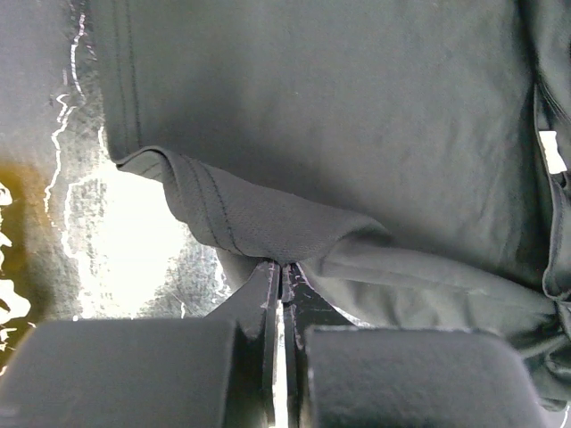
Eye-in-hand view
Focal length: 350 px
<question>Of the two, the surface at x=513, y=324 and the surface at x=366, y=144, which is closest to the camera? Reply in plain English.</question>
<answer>the surface at x=366, y=144</answer>
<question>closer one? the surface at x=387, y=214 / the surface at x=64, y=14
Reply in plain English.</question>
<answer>The surface at x=64, y=14 is the nearer one.</answer>
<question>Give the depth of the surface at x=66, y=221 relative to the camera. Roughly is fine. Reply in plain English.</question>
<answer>Depth: 0.22 m.</answer>
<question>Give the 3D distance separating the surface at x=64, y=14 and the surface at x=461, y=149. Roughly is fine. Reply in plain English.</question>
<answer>Estimated: 0.26 m.</answer>
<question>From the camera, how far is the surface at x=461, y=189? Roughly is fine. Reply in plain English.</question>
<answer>It's 0.26 m away.</answer>
